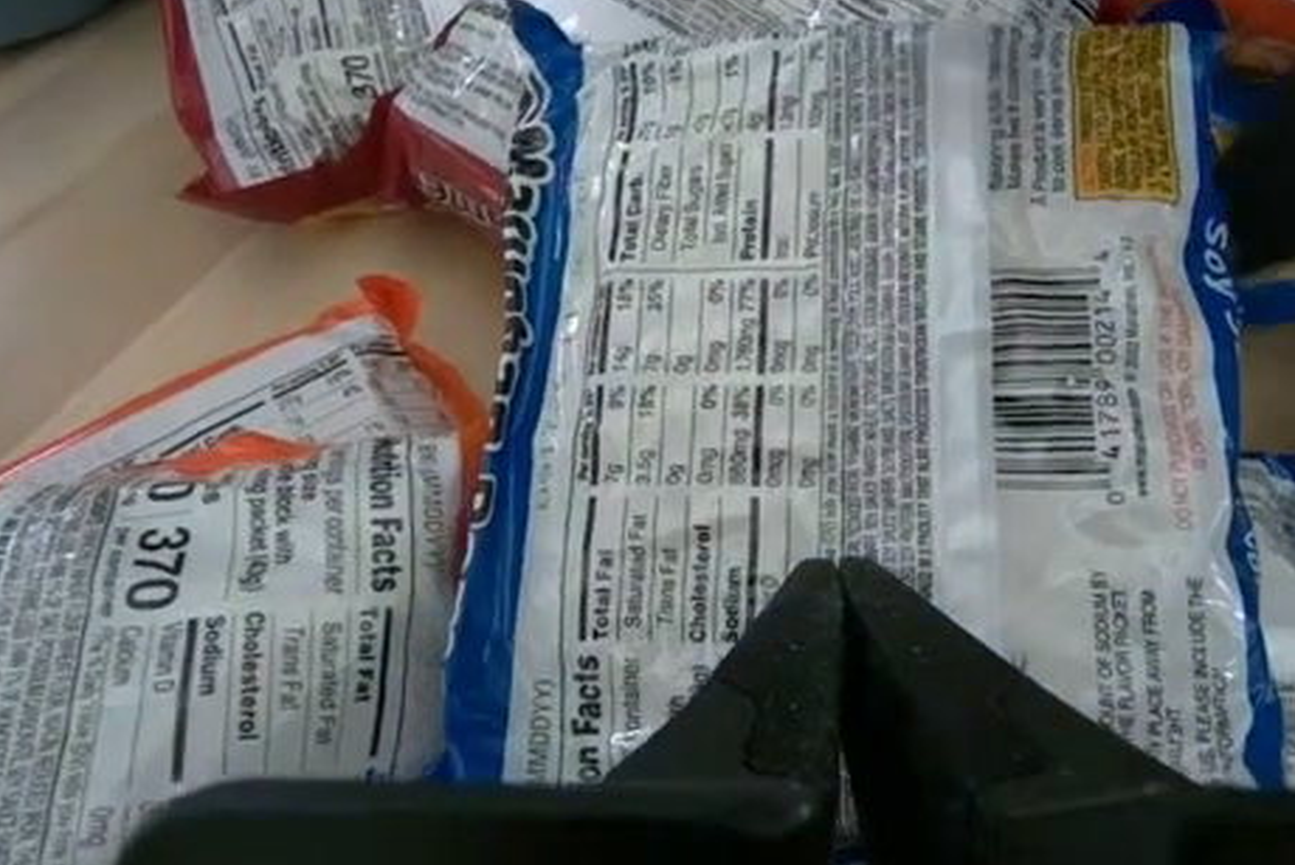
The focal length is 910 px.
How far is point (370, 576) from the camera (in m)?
0.128
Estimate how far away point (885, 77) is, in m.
0.144
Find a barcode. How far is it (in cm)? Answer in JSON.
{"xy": [1048, 455], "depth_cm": 12.5}
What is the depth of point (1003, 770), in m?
0.060
